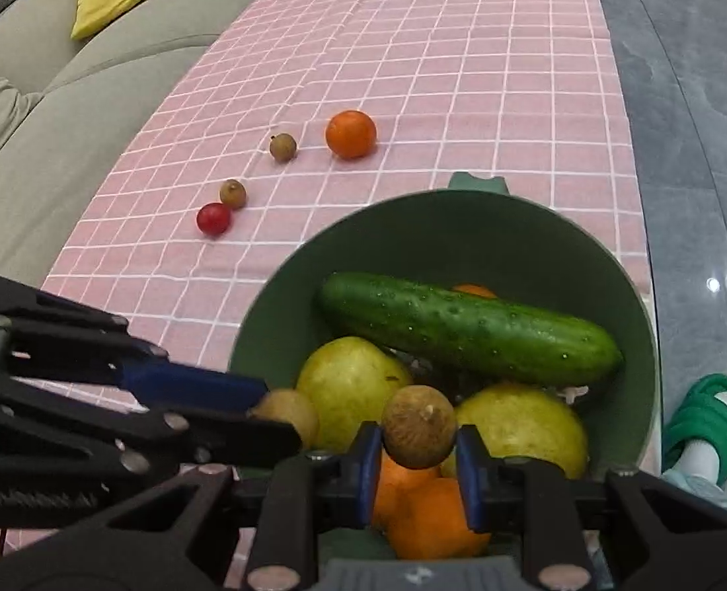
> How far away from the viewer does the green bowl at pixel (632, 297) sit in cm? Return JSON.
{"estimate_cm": 19.6}
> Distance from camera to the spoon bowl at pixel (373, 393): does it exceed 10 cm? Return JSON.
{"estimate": null}
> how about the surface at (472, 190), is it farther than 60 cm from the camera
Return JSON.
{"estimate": false}
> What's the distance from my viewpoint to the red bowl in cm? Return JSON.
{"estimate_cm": null}
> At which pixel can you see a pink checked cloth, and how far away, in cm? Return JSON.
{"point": [428, 39], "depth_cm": 52.4}
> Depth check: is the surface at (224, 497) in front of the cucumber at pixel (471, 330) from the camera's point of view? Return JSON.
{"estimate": true}
